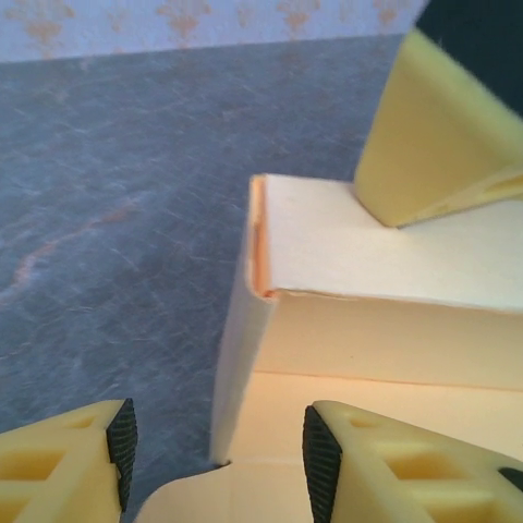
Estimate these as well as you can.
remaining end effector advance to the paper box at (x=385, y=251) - 2.2 cm
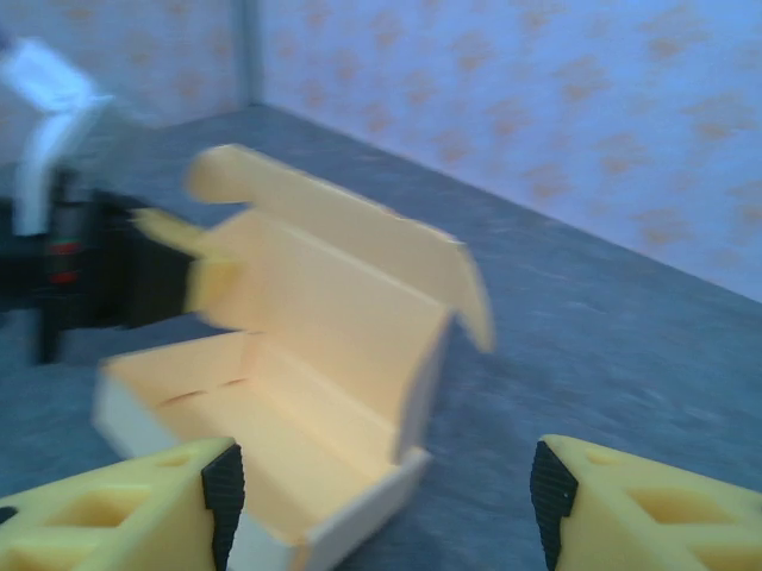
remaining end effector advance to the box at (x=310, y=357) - 17.7 cm
